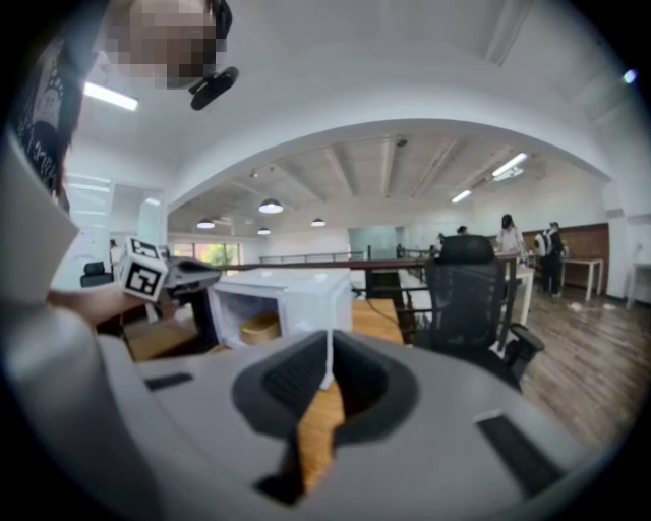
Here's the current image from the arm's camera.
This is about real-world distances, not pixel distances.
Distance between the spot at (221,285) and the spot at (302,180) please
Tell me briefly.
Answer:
Approximately 15.3 ft.
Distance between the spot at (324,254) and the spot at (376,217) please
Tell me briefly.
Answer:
Approximately 7.9 ft.
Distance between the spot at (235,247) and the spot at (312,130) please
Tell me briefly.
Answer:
Approximately 19.6 ft.
